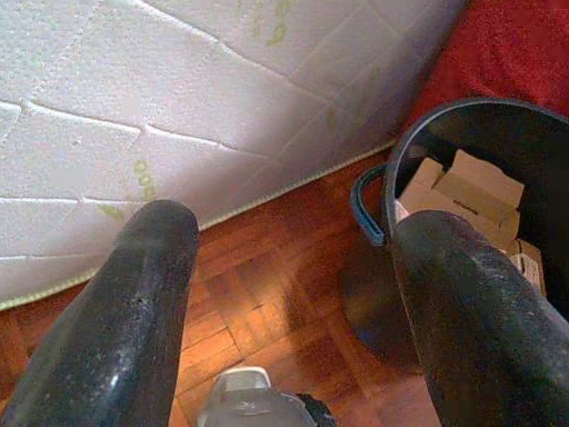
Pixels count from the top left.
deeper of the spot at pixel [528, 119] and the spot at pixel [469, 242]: the spot at pixel [528, 119]
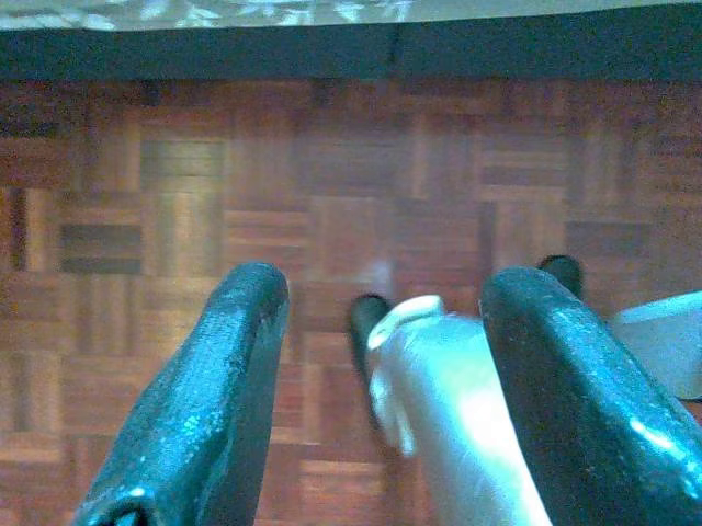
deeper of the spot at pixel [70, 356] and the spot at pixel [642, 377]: the spot at pixel [70, 356]
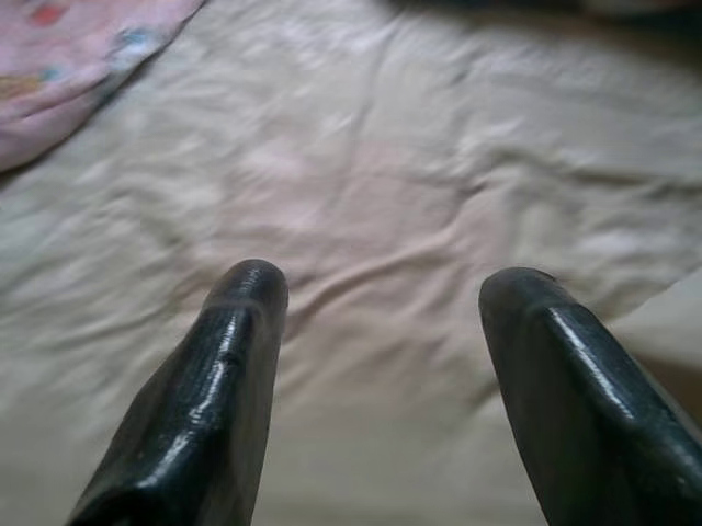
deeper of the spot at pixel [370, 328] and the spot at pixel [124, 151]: the spot at pixel [124, 151]
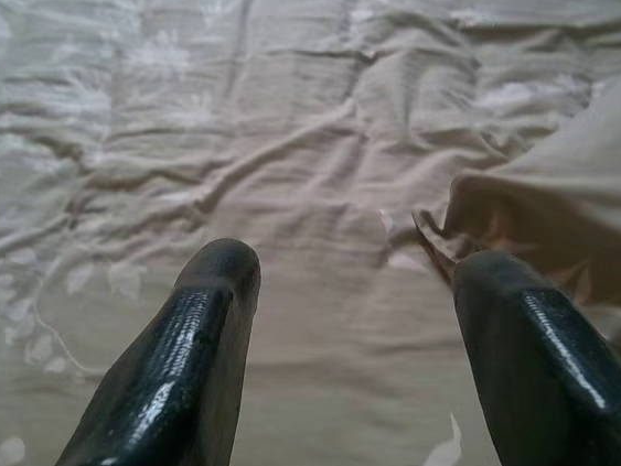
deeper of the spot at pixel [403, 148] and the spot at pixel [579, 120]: the spot at pixel [403, 148]
